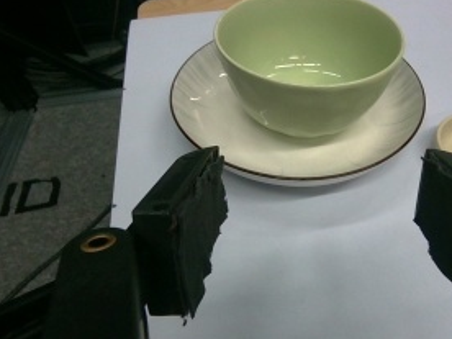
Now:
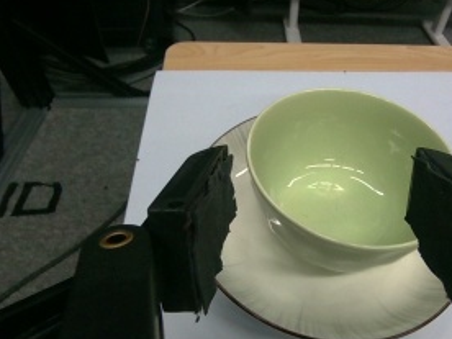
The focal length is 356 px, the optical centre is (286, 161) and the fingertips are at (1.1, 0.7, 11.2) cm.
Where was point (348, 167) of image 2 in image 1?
[313, 64]
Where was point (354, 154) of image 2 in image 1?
[318, 51]
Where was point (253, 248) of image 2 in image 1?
[234, 137]
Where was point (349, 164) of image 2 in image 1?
[315, 60]
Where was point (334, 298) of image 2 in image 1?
[311, 163]
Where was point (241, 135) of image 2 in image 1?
[213, 49]
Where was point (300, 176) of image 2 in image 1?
[271, 74]
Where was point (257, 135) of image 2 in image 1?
[225, 29]
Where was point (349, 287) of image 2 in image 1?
[324, 153]
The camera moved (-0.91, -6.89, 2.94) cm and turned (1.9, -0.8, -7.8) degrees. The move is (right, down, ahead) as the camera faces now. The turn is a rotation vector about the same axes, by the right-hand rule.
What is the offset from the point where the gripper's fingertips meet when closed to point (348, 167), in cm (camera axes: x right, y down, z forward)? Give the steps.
In image 1: (313, 64)
Lens distortion: small
Corrected for the turn = (313, 64) rotated by (-1.9, 0.8, 7.8) degrees = (330, 81)
Shift in y = 81 − 167 = -86 px
Pixels from centre = 81 − 161 = -80 px
Depth = (focal length × move down − pixels from centre × move ahead) ÷ shift = (356 × (-6.89) − (-80) × 2.94) ÷ (-86) = (-2452.84 − (-235.2)) ÷ (-86) = -2217.64 ÷ (-86) = 25.8 cm
Right of the camera = (x − centre x) × depth ÷ focal length = (348 − 286) × 25.8 ÷ 356 = 4.5 cm
Down from the camera = (y − centre y) × depth ÷ focal length = (167 − 161) × 25.8 ÷ 356 = 0.4 cm
Offset = (right, down, depth) − fingertips = (4.5, 0.4, 25.8) − (1.1, 0.7, 11.2) = (3.4, -0.3, 14.6) cm
Between the fingers? no
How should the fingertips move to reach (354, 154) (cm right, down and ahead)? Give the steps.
In image 1: (318, 51)
Lens distortion: small
Corrected for the turn = (318, 51) rotated by (-1.9, 0.8, 7.8) degrees = (336, 69)
Shift in y = 69 − 154 = -85 px
Pixels from centre = 69 − 161 = -92 px
Depth = (focal length × move down − pixels from centre × move ahead) ÷ shift = (356 × (-6.89) − (-92) × 2.94) ÷ (-85) = (-2452.84 − (-270.48)) ÷ (-85) = -2182.36 ÷ (-85) = 25.7 cm
Right of the camera = (x − centre x) × depth ÷ focal length = (354 − 286) × 25.7 ÷ 356 = 4.9 cm
Down from the camera = (y − centre y) × depth ÷ focal length = (154 − 161) × 25.7 ÷ 356 = -0.5 cm
Offset = (right, down, depth) − fingertips = (4.9, -0.5, 25.7) − (1.1, 0.7, 11.2) = (3.8, -1.2, 14.5) cm
Between the fingers? no
